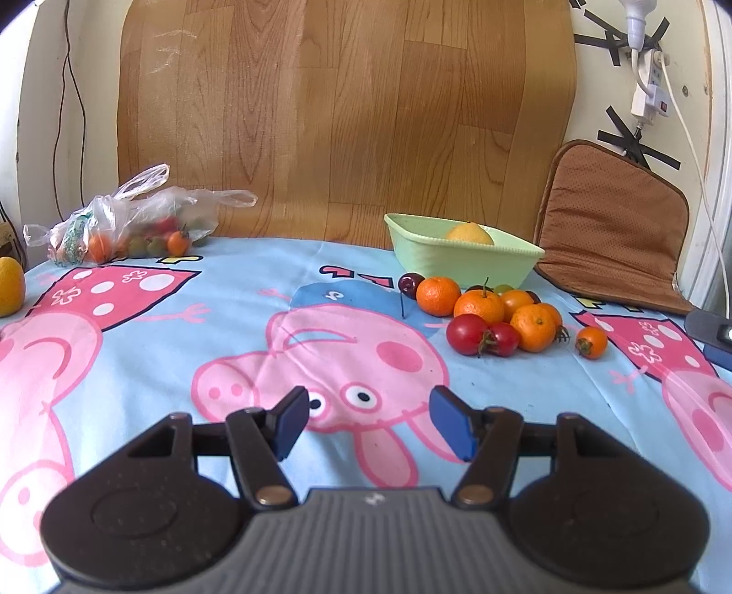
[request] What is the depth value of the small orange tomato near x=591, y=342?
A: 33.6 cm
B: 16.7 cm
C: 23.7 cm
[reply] C: 23.7 cm
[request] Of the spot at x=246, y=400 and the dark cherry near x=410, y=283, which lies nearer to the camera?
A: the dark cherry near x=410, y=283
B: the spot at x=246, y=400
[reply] B: the spot at x=246, y=400
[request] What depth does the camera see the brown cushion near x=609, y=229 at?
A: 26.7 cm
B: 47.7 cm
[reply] B: 47.7 cm
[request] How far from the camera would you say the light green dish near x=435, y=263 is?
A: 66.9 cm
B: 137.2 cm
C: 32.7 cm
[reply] C: 32.7 cm
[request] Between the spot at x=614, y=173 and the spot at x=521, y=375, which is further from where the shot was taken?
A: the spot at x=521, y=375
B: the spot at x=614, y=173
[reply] B: the spot at x=614, y=173
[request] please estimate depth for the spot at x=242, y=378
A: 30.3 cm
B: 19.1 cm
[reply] B: 19.1 cm
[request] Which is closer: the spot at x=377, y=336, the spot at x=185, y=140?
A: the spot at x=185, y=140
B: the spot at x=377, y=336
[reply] B: the spot at x=377, y=336
